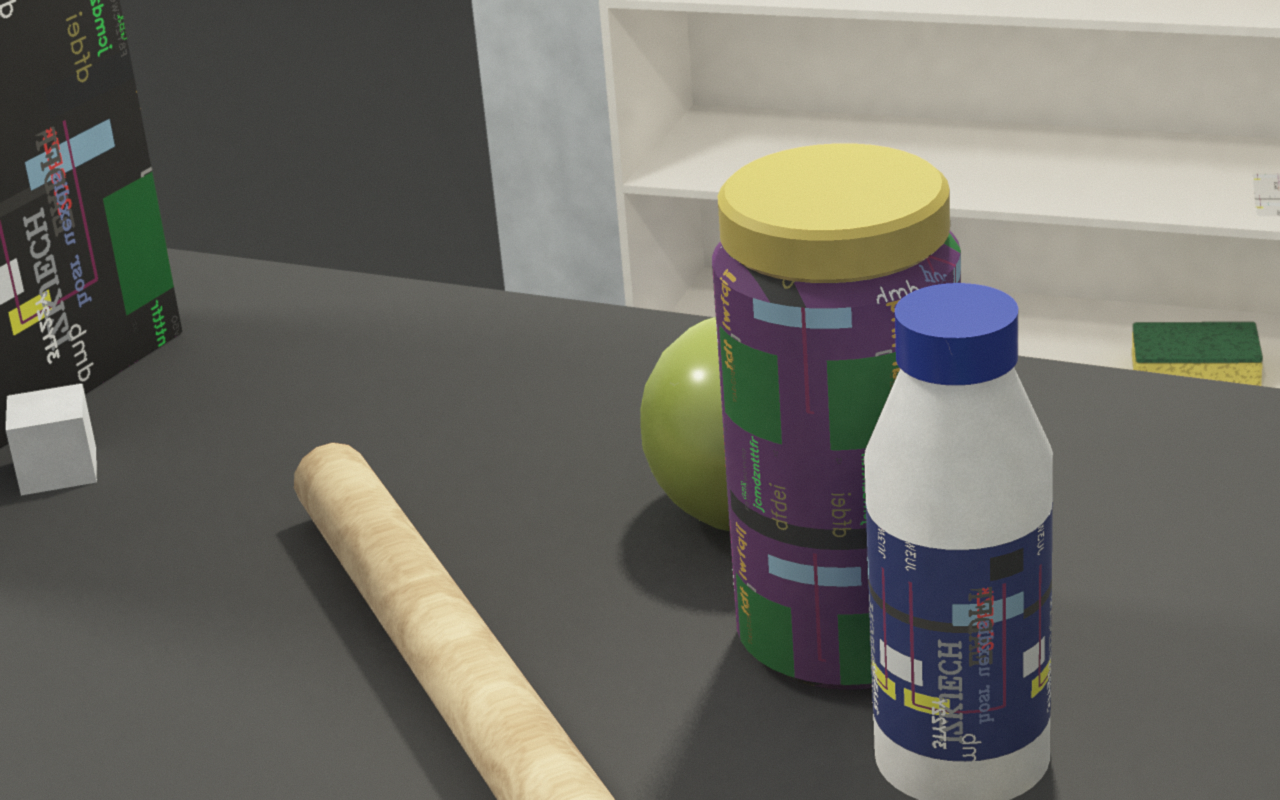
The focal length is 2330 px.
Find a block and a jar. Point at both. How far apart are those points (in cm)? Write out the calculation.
Block: at (51, 439), depth ≈ 79.1 cm
Jar: at (814, 382), depth ≈ 61.0 cm
Offset in the image plane ≈ 24.6 cm
Depth offset = 79.1 − 61.0 = 18.1 cm
Distance = √(offset in the image plane² + depth offset²) = √(24.6² + 18.1²) = 30.5 cm
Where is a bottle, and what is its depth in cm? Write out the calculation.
Location: (960, 555)
Edge pixels: (867, 541), (1051, 541)
Span in pixels = 1051 − 867 = 184 px
Actual span ≈ 4.6 cm
Distance = focal length × actual span ÷ span in pixels = 2330 × 4.6 ÷ 184 = 58.2 cm
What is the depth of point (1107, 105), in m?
2.06
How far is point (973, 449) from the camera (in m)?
0.57
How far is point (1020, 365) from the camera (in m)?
0.83
